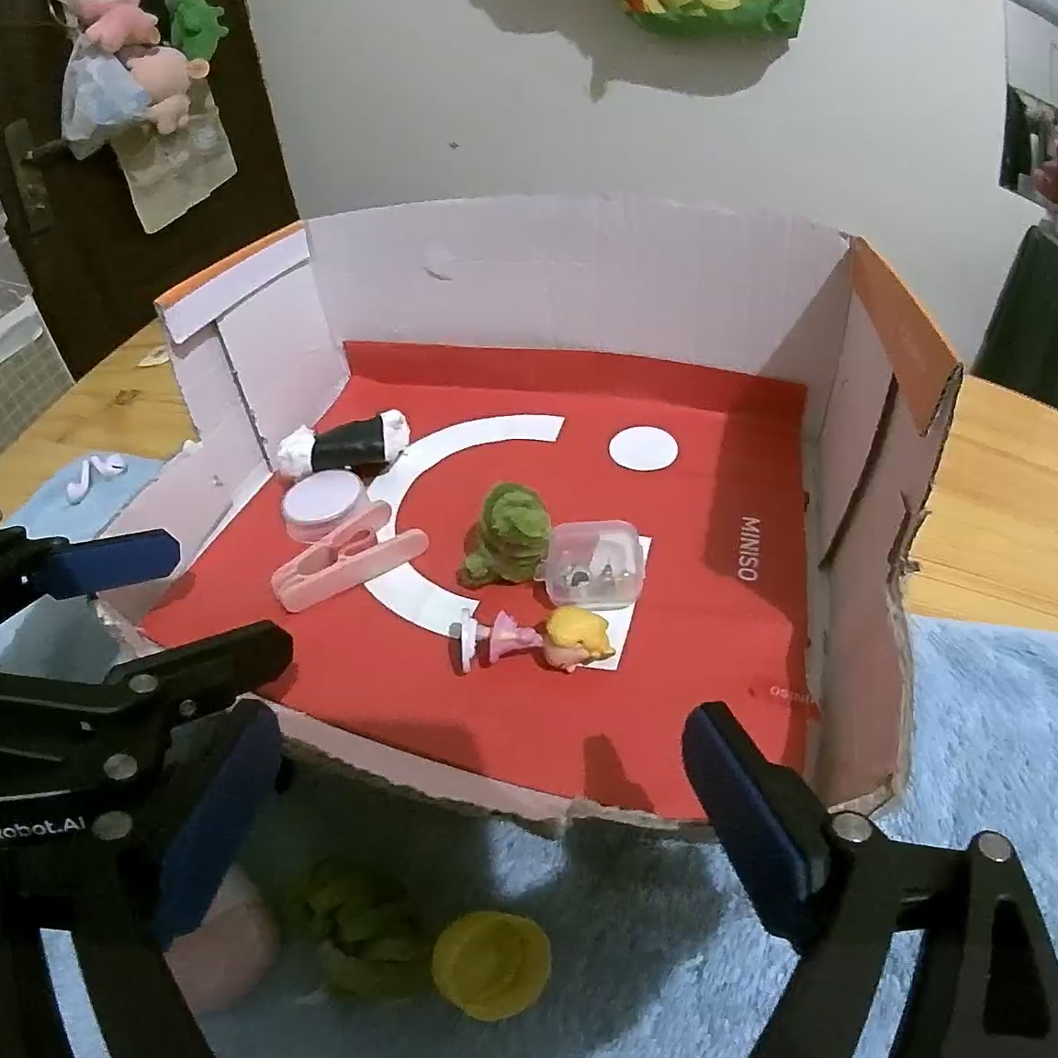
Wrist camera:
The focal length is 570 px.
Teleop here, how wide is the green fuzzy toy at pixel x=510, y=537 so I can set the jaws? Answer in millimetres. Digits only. 27
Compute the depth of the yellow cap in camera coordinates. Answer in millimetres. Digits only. 116
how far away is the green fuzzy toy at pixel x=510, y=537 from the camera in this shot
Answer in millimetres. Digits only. 194
